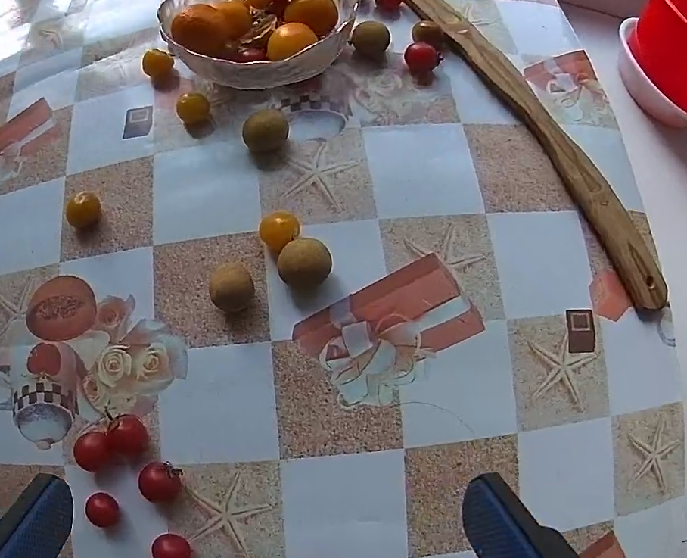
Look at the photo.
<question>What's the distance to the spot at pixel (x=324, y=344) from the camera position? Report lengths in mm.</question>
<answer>247</answer>
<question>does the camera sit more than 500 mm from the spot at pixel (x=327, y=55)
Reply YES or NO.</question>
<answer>NO.</answer>
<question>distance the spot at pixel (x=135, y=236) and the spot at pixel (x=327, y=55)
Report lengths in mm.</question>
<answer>160</answer>
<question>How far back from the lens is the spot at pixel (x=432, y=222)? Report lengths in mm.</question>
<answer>268</answer>
